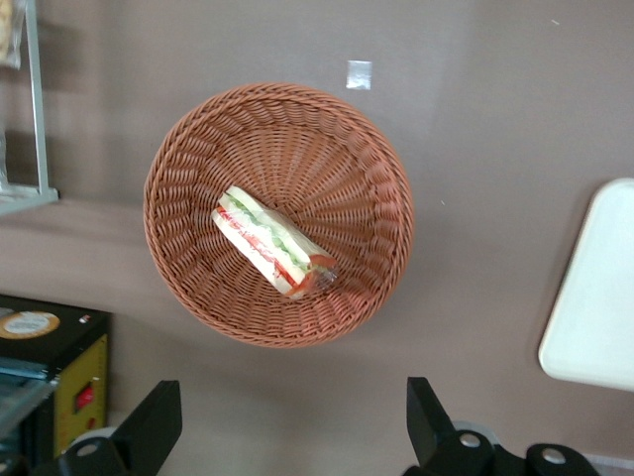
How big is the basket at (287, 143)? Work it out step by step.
True span ≈ 28.9 cm
Edge pixels: (145, 215), (412, 215)
Span in the image = 412 − 145 = 267 px
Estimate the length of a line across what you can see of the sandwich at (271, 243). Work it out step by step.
True span ≈ 5.7 cm
Edge pixels: (254, 265), (290, 222)
Span in the image = √((290 − 254)² + (265 − 222)²) = 56 px
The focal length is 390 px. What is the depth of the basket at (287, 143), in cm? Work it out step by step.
Depth = focal length × true span ÷ span in the image = 390 × 28.9 ÷ 267 = 42.2 cm
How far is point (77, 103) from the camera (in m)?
0.444
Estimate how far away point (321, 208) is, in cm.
45.2
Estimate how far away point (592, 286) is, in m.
0.483
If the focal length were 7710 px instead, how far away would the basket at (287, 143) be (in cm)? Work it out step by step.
Depth = focal length × true span ÷ span in the image = 7710 × 28.9 ÷ 267 = 834.5 cm
